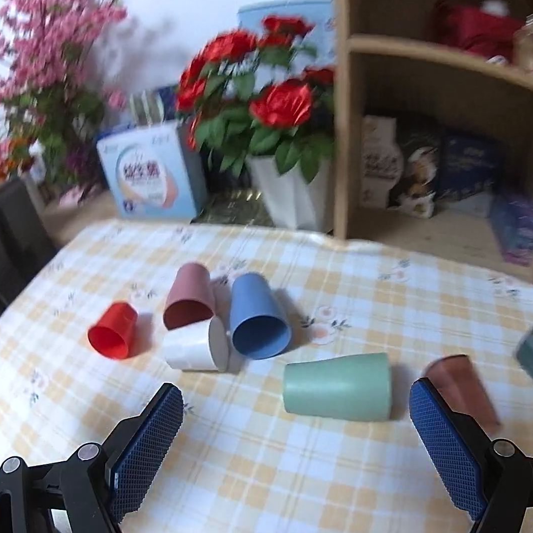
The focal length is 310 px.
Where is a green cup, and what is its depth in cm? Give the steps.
Location: (343, 387)
Opposite edges: (282, 390), (390, 386)
Apparent size = sqrt((390 - 282)**2 + (390 - 386)**2) = 108 px
Physical size ~ 10.5 cm
Depth = focal length * physical size / apparent size = 310 * 10.5 / 108 = 30.1 cm
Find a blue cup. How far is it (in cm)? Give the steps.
Location: (260, 326)
Opposite edges: (238, 277), (270, 357)
Apparent size = sqrt((270 - 238)**2 + (357 - 277)**2) = 86 px
Physical size ~ 11.4 cm
Depth = focal length * physical size / apparent size = 310 * 11.4 / 86 = 41.1 cm
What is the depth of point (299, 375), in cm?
30.4
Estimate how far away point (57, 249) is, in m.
0.80
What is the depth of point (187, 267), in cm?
43.3
